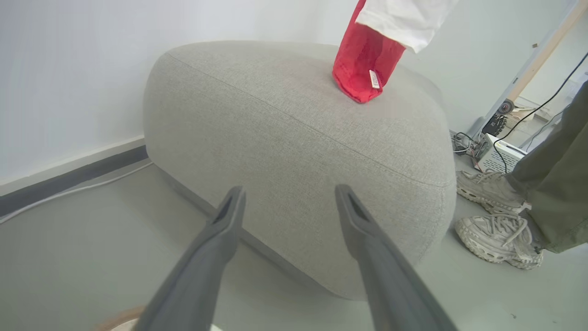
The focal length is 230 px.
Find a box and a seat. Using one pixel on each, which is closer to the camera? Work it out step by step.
Box: at (498, 154), depth ≈ 113.8 cm
Seat: at (299, 138), depth ≈ 29.7 cm
Compare the depths: 29.7 < 113.8
Closer to the camera: seat
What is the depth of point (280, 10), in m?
0.773
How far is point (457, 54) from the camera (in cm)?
123.9
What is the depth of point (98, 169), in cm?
53.1
